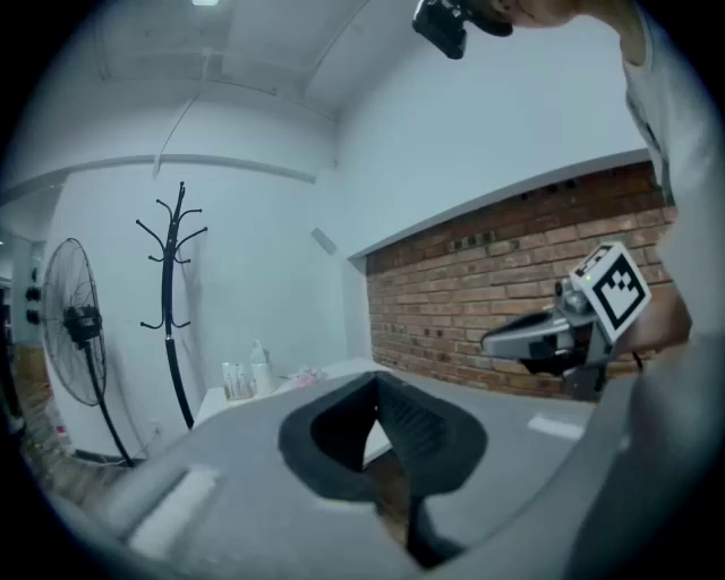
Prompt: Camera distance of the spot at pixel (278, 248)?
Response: 102.3 centimeters

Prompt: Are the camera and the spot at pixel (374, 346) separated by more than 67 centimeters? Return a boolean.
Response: True

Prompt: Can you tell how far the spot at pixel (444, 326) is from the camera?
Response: 74.3 centimeters

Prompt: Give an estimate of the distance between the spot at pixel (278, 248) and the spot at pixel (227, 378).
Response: 80.6 centimeters

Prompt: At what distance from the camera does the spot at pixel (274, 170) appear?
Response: 100.4 centimeters

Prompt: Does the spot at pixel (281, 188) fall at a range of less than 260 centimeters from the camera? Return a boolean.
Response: True

